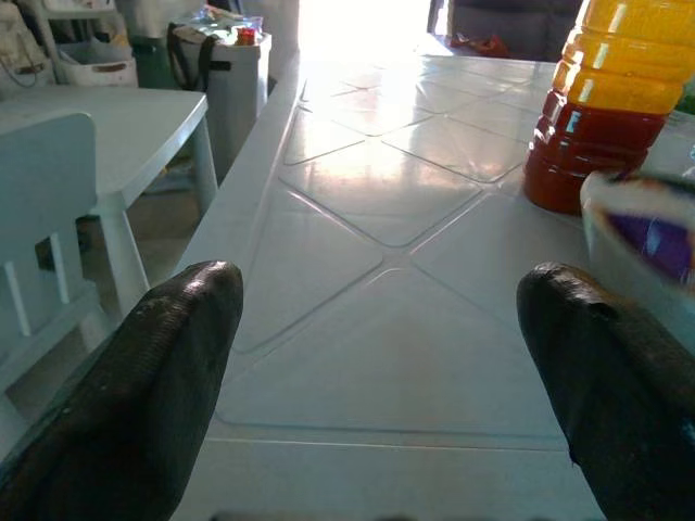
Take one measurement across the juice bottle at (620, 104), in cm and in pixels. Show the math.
True size ≈ 6.5 cm
Opposite edges: (554, 79), (665, 121)
Size in pixels = √((665 − 554)² + (121 − 79)²) = 119 px
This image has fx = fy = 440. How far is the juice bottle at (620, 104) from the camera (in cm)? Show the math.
Distance = focal length × true size / size in pixels = 440 × 6.5 / 119 = 24.0 cm
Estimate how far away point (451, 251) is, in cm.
22.4
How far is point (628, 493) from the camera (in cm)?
6.5
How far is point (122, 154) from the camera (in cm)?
92.2
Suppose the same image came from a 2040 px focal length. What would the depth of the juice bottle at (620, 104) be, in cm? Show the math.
Distance = focal length × true size / size in pixels = 2040 × 6.5 / 119 = 111.4 cm
